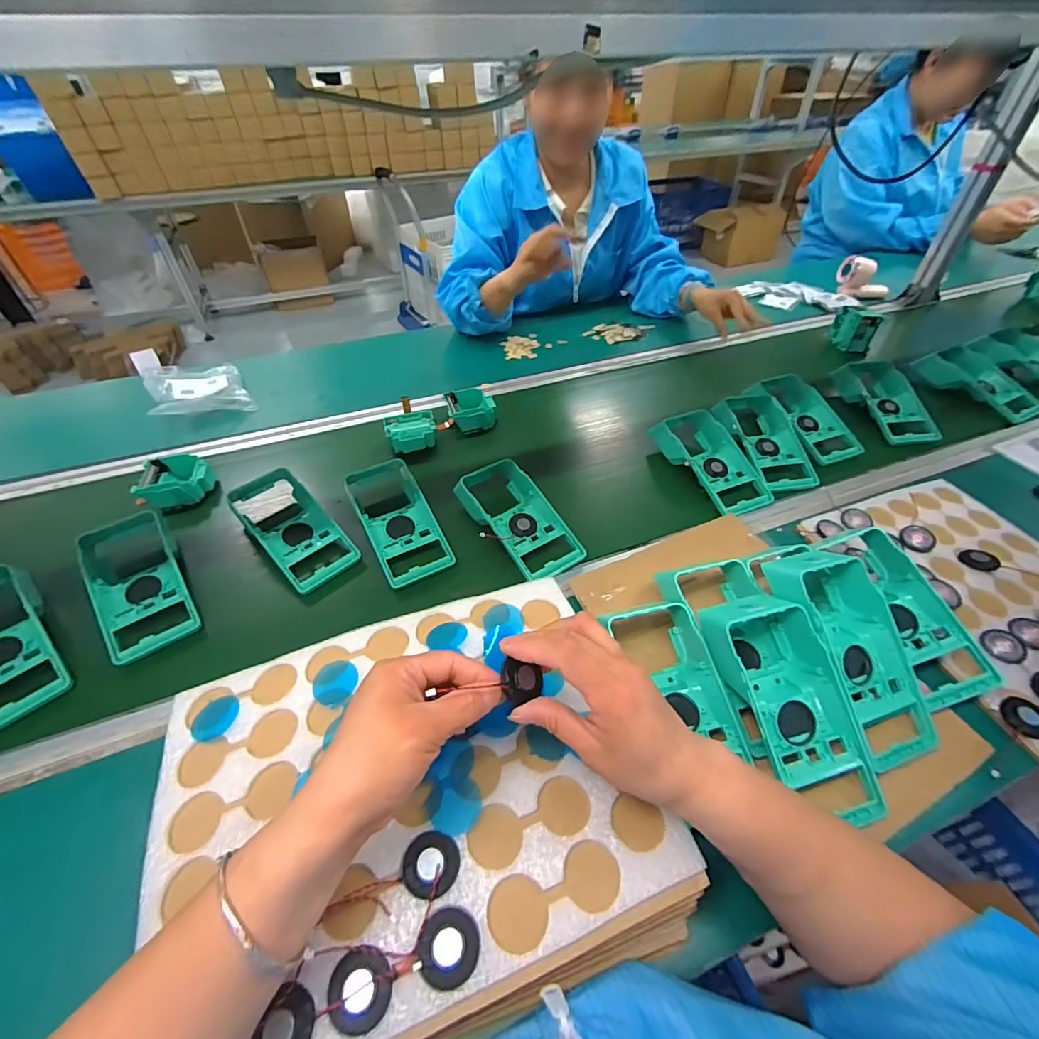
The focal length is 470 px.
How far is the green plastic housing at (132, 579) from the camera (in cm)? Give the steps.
Edge pixels: (115, 523), (160, 650)
Physical span ~ 14.6 cm
Apparent span = sqrt((160 - 115)**2 + (650 - 523)**2) = 135 px
Depth = focal length * physical span / apparent span = 470 * 14.6 / 135 = 50.8 cm
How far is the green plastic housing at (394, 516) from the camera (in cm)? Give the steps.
Edge pixels: (373, 466), (425, 578)
Physical span ~ 15.4 cm
Apparent span = sqrt((425 - 373)**2 + (578 - 466)**2) = 123 px
Depth = focal length * physical span / apparent span = 470 * 15.4 / 123 = 58.8 cm
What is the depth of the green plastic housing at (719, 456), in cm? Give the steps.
Edge pixels: (672, 417), (758, 509)
Physical span ~ 17.8 cm
Apparent span = sqrt((758 - 672)**2 + (509 - 417)**2) = 126 px
Depth = focal length * physical span / apparent span = 470 * 17.8 / 126 = 66.4 cm
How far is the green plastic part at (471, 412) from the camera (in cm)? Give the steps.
Edge pixels: (468, 388), (478, 434)
Physical span ~ 7.6 cm
Apparent span = sqrt((478 - 468)**2 + (434 - 388)**2) = 47 px
Depth = focal length * physical span / apparent span = 470 * 7.6 / 47 = 76.0 cm
